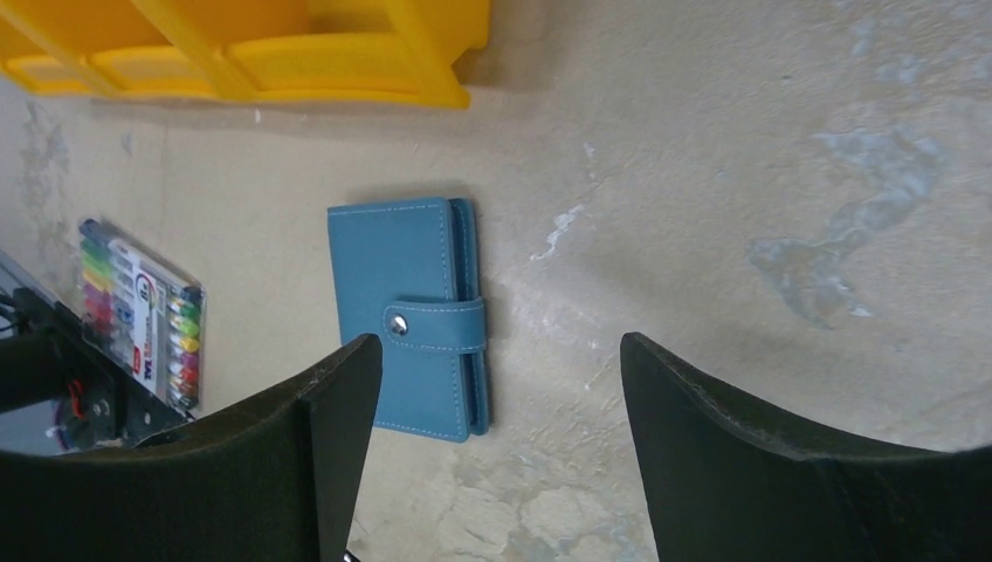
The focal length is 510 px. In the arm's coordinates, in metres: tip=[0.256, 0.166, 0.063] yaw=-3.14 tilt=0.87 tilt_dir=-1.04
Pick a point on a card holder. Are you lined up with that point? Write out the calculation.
Card holder: pixel (404, 246)
Where the gripper would land if it went straight down: (575, 307)
Offset right in the image ≈ -0.071 m
Offset up in the image ≈ 0.022 m
Image right, in the arm's axes = (cos(yaw), sin(yaw)) = (cos(-3.14), sin(-3.14)) = (-1.000, -0.002)
Image up, in the arm's axes = (-sin(yaw), cos(yaw)) = (0.002, -1.000)
Move = offset right × image right + offset up × image up = -0.071 × (-1.000, -0.002) + 0.022 × (0.002, -1.000) = (0.071, -0.022) m
New position = tip + move = (0.256, 0.166) + (0.071, -0.022) = (0.327, 0.144) m
Distance to move = √(0.071² + (-0.022)²) = 0.074 m
Lined up (within 0.02 m)? 0.074 ≥ 0.02, so no
